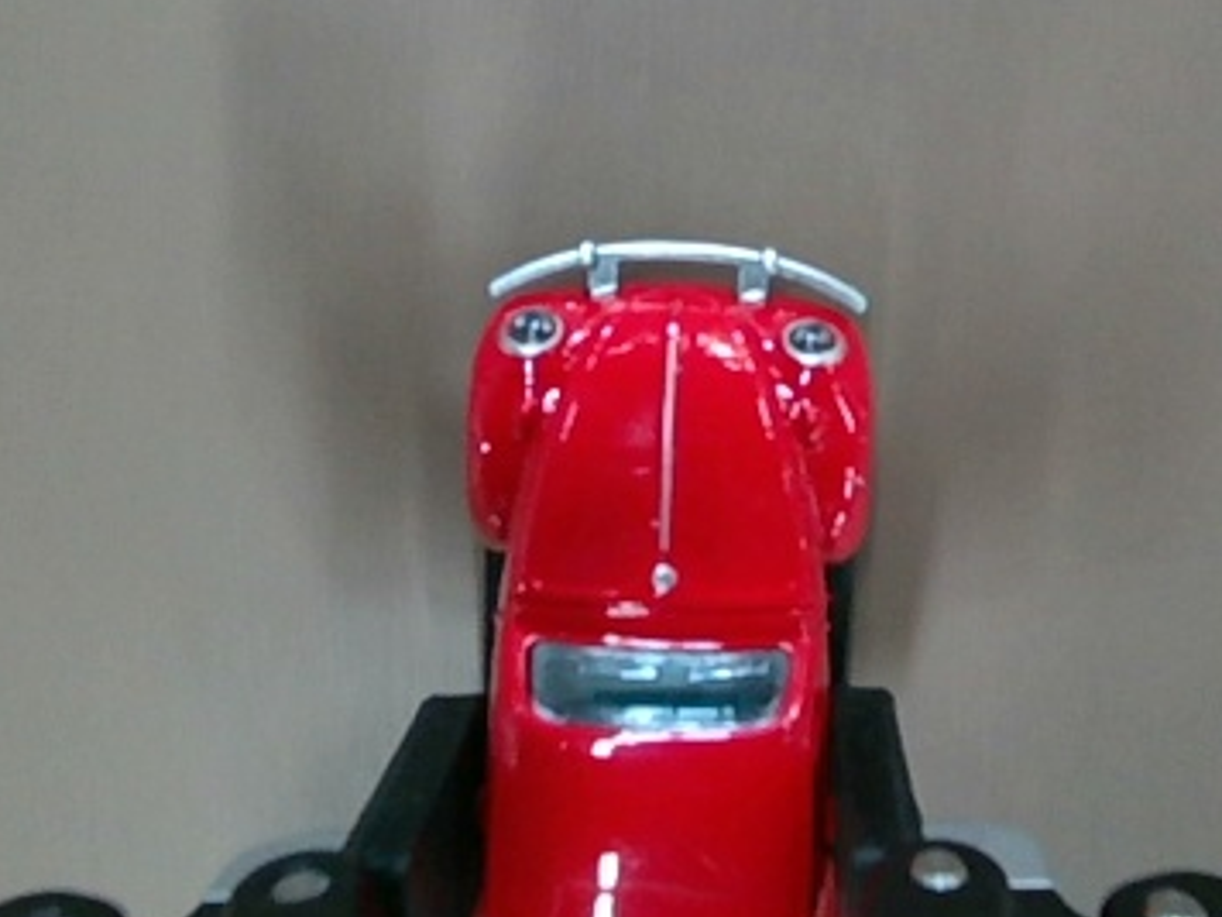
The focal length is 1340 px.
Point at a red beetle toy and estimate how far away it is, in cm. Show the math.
Location: (674, 410)
Edges: (491, 655), (831, 657)
Apparent span = √((831 − 491)² + (657 − 655)²) = 340 px
Physical span ≈ 3.4 cm
Depth = focal length × physical span ÷ apparent span = 1340 × 3.4 ÷ 340 = 13.4 cm
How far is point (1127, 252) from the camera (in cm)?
16.2
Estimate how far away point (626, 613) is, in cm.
13.2
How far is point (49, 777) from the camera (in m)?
0.17
